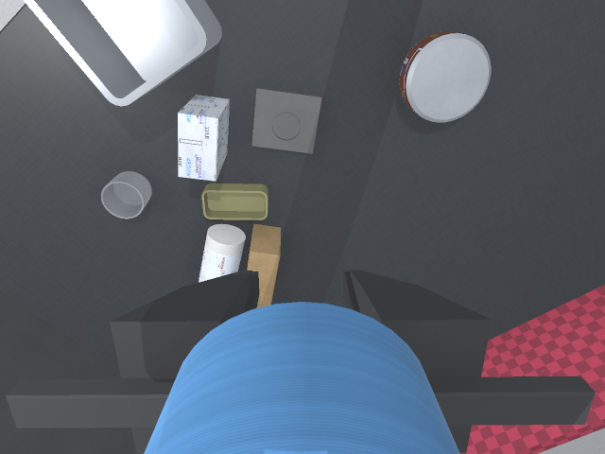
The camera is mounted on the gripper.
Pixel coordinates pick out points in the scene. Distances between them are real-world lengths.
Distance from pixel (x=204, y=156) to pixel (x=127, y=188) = 15.5 centimeters
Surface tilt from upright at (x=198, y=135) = 90 deg
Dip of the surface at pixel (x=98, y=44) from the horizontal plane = 90 deg
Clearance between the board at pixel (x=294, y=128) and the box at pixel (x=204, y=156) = 2.8 centimeters
